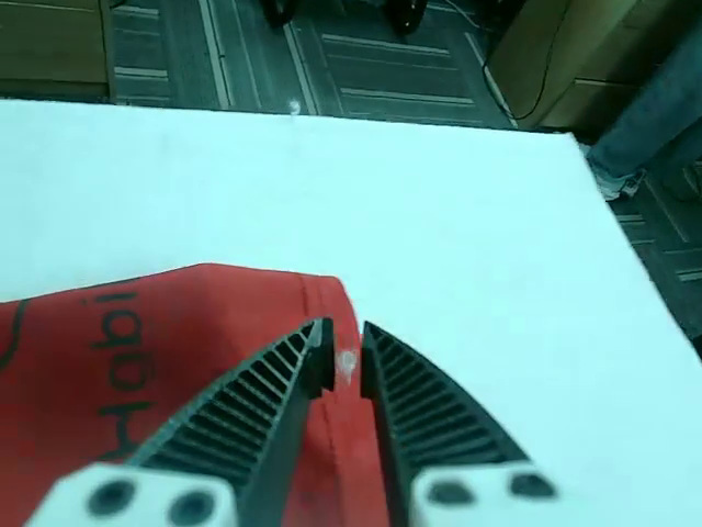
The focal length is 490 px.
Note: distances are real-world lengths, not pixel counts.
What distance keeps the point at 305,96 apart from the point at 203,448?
53.65 inches

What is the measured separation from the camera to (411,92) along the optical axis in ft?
4.913

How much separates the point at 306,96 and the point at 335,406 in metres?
1.277

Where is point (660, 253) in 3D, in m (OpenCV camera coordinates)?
(0.924, -0.034, 1.538)

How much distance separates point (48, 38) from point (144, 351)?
3.444 ft

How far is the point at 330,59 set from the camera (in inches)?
57.47

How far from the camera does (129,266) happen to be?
0.224 meters

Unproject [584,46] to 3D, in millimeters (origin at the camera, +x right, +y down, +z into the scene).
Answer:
(586, -574, 1312)

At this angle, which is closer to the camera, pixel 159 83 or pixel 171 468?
pixel 171 468

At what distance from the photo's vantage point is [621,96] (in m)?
1.473

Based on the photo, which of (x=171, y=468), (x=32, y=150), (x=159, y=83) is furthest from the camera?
(x=159, y=83)

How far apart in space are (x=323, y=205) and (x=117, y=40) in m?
1.256

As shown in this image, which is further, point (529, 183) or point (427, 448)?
point (529, 183)

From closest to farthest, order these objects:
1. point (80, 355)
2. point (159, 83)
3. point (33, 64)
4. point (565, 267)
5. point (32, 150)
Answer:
point (80, 355) → point (32, 150) → point (565, 267) → point (33, 64) → point (159, 83)

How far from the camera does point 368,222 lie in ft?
0.916

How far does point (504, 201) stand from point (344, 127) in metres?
0.113

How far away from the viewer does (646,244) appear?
153.8cm

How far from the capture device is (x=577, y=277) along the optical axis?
0.308 m

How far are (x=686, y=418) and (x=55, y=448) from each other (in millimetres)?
308

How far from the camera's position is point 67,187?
9.20 inches

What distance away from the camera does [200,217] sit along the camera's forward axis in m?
0.247

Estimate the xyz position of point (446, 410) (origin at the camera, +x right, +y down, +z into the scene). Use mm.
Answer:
(17, 29, 98)

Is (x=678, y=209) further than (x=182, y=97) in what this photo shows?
Yes
